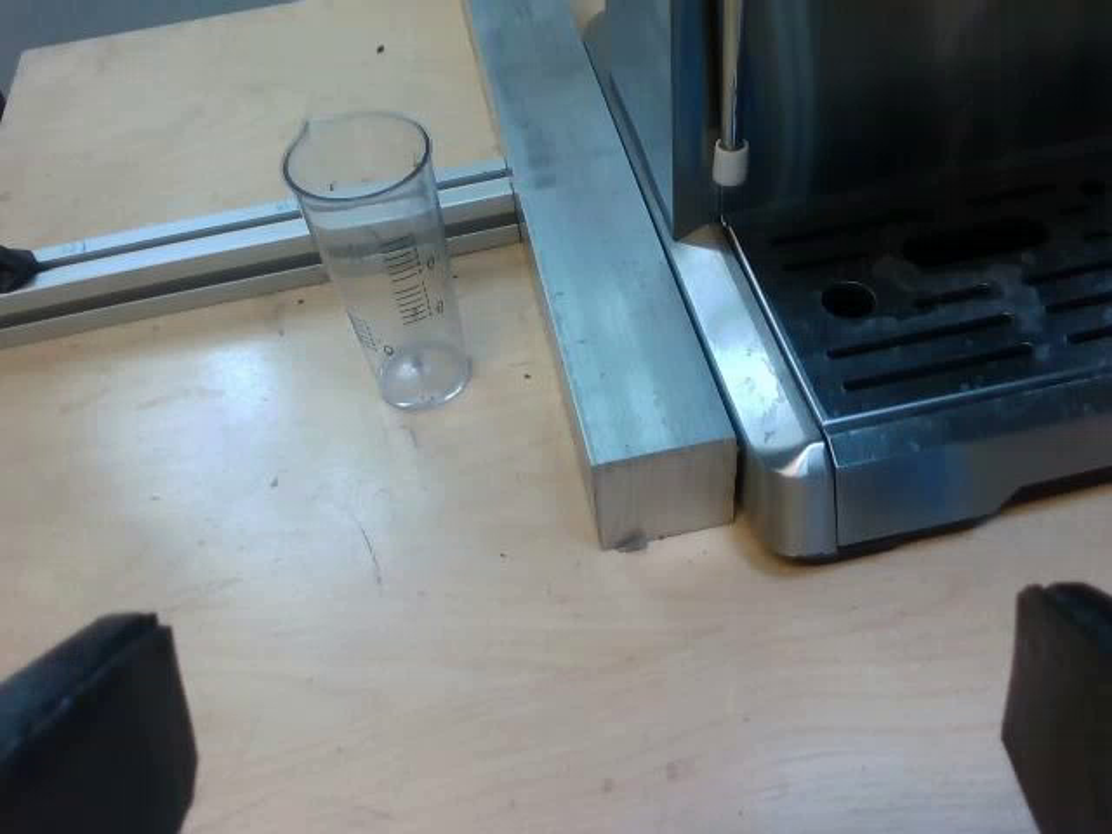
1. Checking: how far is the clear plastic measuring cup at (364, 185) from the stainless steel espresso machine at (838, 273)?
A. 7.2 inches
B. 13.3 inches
A
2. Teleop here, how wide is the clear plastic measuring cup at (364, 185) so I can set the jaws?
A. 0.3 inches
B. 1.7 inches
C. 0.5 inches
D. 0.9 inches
B
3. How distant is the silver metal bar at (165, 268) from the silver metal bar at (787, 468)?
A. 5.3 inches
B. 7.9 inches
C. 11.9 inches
C
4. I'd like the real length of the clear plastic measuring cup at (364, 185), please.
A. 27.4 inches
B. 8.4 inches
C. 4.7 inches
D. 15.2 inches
C
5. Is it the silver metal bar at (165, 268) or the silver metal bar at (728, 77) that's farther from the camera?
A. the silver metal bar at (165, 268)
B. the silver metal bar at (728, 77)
A
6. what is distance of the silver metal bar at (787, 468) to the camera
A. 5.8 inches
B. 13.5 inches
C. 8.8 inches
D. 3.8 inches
B
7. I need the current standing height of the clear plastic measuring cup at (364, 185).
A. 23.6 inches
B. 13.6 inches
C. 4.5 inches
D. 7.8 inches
C
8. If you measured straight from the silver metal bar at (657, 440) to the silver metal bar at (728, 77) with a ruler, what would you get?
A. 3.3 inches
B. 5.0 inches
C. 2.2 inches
B
